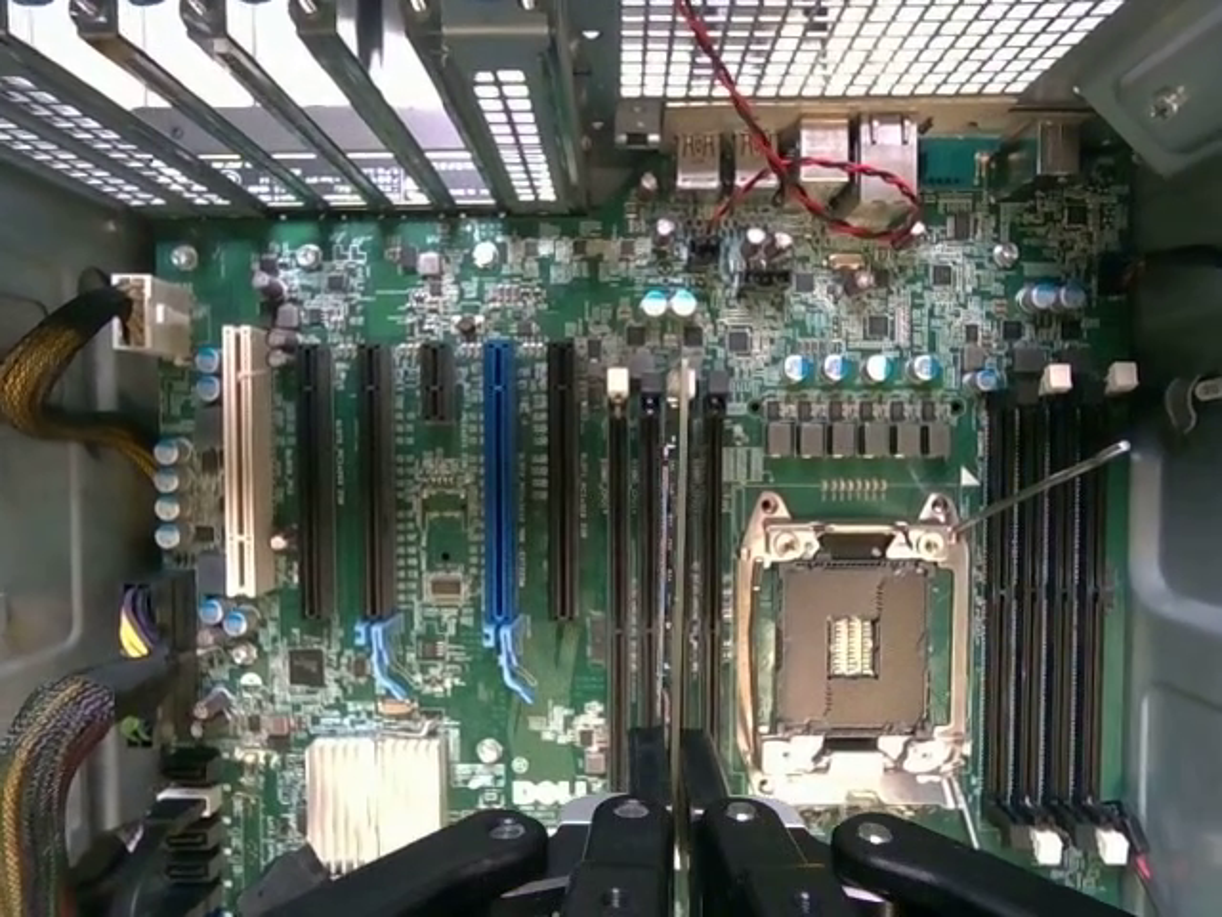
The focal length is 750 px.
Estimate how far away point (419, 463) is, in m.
0.25
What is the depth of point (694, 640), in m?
0.25
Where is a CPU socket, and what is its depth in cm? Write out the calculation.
Position in the image: (850, 610)
Edges: (736, 650), (967, 650)
Apparent span = 967 - 736 = 231 px
Real span ≈ 7.7 cm
Depth = focal length * real span / apparent span = 750 * 7.7 / 231 = 25.0 cm
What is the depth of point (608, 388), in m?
0.23
